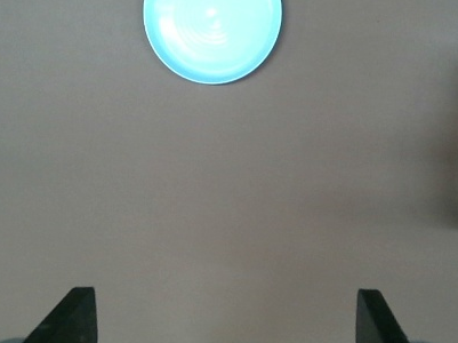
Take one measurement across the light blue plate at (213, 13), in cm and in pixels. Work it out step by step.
Actual size ~ 18.5 cm
Edge pixels: (144, 12), (281, 12)
Size in pixels = 281 - 144 = 137 px
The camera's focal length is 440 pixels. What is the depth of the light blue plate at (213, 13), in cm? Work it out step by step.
Depth = focal length * actual size / size in pixels = 440 * 18.5 / 137 = 59.4 cm
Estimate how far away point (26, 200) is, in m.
0.665
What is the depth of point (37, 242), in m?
0.675
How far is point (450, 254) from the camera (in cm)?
63.6
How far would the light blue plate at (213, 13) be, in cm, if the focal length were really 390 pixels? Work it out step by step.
Depth = focal length * actual size / size in pixels = 390 * 18.5 / 137 = 52.7 cm
